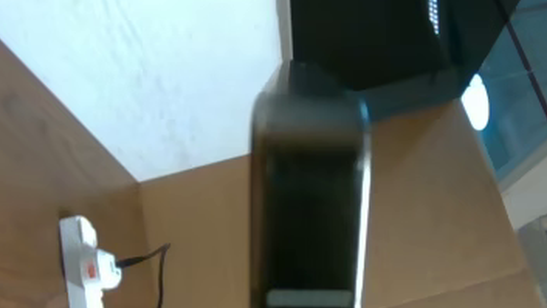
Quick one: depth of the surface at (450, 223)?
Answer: 1.054m
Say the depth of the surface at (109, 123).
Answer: 0.901m
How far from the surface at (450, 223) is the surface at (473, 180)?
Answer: 0.112m
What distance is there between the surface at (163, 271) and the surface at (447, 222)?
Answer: 0.625m
